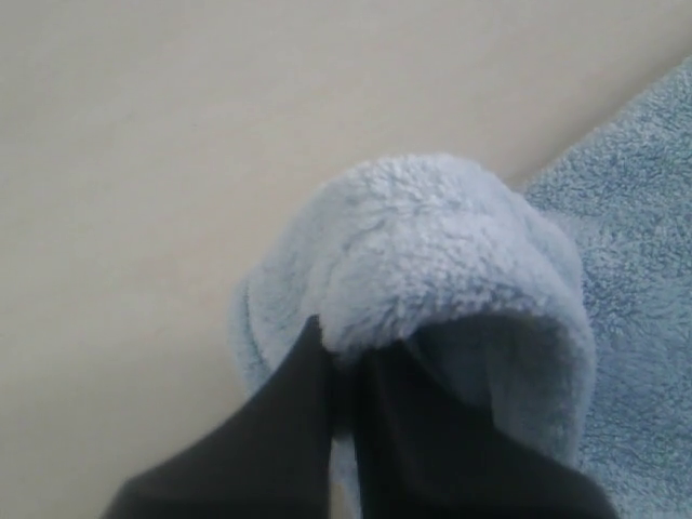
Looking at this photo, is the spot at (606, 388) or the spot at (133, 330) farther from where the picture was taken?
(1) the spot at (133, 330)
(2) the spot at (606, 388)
1
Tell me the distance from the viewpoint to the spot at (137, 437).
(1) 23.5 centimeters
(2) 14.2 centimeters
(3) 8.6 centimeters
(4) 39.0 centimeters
1
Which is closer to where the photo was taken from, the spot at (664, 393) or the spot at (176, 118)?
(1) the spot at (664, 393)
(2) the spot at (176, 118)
1
